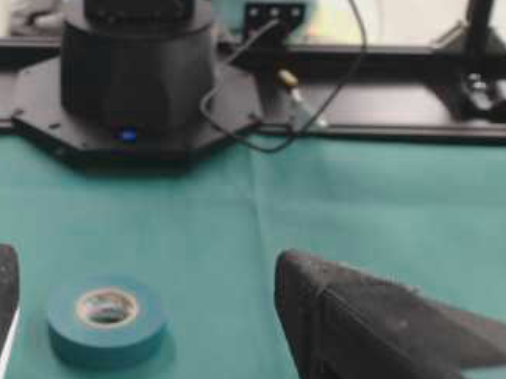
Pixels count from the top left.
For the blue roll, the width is 3 in.
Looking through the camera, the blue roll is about 23 in away.
